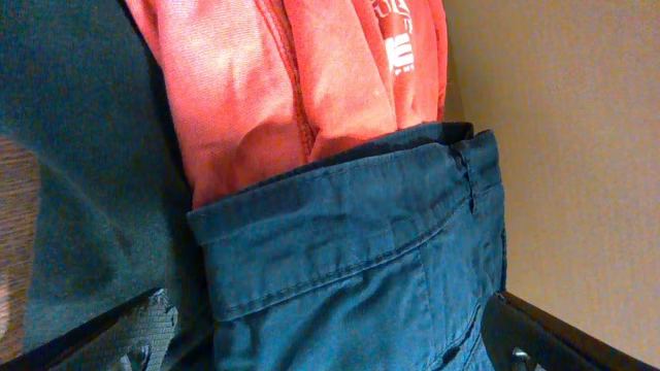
Input: Relative to my gripper, is the blue cloth at x=354, y=248 on the left or the right?
A: left B: right
Output: B
Input: Compute the depth of the blue cloth at x=354, y=248 in camera coordinates.
A: 128 millimeters B: 41 millimeters C: 88 millimeters D: 60 millimeters
Output: A
